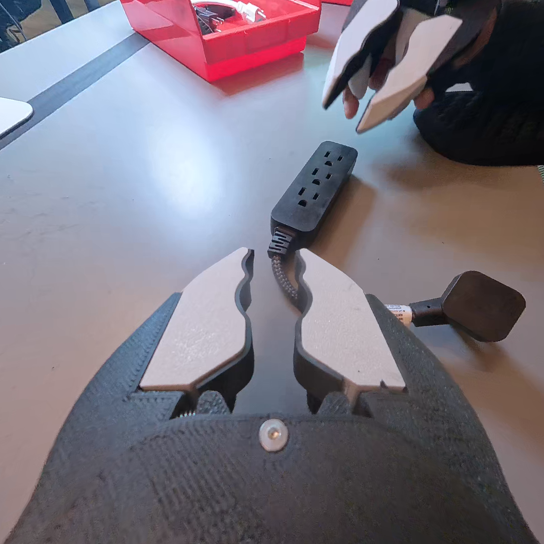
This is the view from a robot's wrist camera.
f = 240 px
I want to know how far the flat black angled plug at pixel x=483, y=305 is from the camera. Use a full sentence.
Measured from the camera, the flat black angled plug at pixel x=483, y=305 is 13.5 centimetres away.
Which object has the greater depth, pixel x=357, y=6 or pixel x=530, y=65? Use a full sentence.
Between pixel x=357, y=6 and pixel x=530, y=65, the more distant from the lens is pixel x=530, y=65.
closer to camera: pixel x=127, y=147 or the black three-outlet power strip at pixel x=314, y=186? Use a full sentence.
Measured from the camera, the closer of pixel x=127, y=147 and the black three-outlet power strip at pixel x=314, y=186 is the black three-outlet power strip at pixel x=314, y=186.
What depth does the camera see the grey tabletop at pixel x=142, y=198 at? Use a full sentence.
The grey tabletop at pixel x=142, y=198 sits 23.0 centimetres from the camera.
If you measured straight from the flat black angled plug at pixel x=483, y=305 to the black three-outlet power strip at pixel x=314, y=186 with a ruler, what would you get? Use a full sentence.
A string stretched from the flat black angled plug at pixel x=483, y=305 to the black three-outlet power strip at pixel x=314, y=186 would measure 14.2 centimetres.
